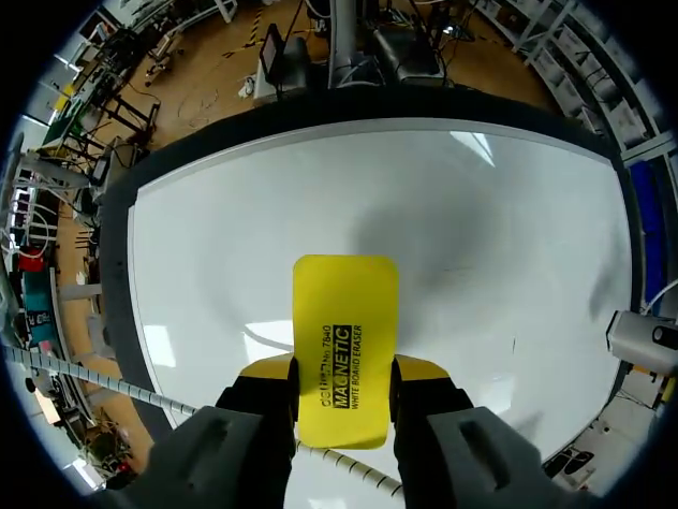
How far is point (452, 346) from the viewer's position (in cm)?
17.7

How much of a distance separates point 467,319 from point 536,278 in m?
0.10

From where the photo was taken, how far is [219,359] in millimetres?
191

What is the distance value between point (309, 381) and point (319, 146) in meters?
0.19

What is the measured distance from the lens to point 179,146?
8.49 inches

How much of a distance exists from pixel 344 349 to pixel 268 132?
216 mm

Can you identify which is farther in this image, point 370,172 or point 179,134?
point 179,134

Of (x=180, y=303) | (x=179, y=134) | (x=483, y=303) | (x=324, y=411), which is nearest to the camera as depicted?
(x=324, y=411)

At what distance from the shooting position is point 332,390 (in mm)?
88

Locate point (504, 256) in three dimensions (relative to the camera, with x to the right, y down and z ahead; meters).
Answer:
(0.161, 0.001, 0.177)

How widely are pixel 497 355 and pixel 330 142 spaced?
10.59 inches

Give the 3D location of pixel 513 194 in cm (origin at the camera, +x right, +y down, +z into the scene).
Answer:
(18.2, -6.4, 17.9)

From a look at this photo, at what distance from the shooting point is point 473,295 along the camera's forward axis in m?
0.18

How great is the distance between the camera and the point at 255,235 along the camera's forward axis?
0.19 meters

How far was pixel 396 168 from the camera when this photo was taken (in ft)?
0.62

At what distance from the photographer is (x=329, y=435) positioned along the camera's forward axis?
0.09 meters

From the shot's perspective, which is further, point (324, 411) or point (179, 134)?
point (179, 134)

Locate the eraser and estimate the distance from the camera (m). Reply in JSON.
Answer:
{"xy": [344, 346], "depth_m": 0.090}

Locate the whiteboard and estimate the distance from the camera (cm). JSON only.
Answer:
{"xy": [489, 244], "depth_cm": 17.9}
